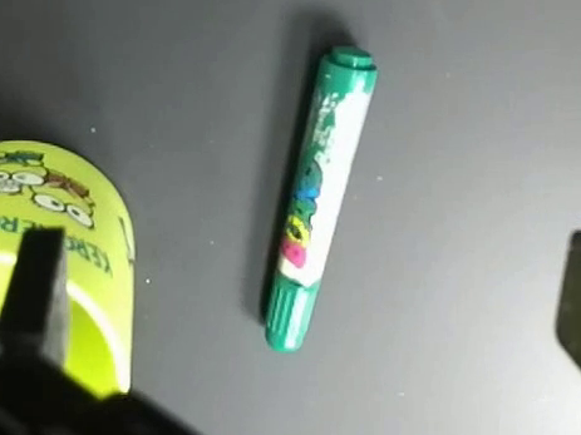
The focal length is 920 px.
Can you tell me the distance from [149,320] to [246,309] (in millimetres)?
39

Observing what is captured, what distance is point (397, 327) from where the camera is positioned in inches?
14.95

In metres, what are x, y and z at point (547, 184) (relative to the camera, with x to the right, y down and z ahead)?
(0.094, -0.013, 0.361)

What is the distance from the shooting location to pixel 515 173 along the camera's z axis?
35.8cm

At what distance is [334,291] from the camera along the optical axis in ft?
1.215

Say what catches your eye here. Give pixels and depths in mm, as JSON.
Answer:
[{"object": "marker", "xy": [321, 181], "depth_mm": 329}, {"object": "desk", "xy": [531, 13], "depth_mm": 333}]

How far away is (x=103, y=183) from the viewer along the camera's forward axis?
32.9 centimetres

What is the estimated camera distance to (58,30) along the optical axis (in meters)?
0.316

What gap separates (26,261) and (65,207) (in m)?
0.152

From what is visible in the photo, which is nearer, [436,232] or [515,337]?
[436,232]

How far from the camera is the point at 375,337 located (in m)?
0.381

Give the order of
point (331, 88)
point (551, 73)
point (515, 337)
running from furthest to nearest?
1. point (515, 337)
2. point (551, 73)
3. point (331, 88)

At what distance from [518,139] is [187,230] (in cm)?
12.6

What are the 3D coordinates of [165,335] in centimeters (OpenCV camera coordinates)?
(-5.1, 4.7, 37.0)

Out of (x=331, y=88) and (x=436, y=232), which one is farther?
(x=436, y=232)

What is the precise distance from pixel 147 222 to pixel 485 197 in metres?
0.127

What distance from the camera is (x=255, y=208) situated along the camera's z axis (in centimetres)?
35.1

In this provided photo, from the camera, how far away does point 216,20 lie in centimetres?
32.1
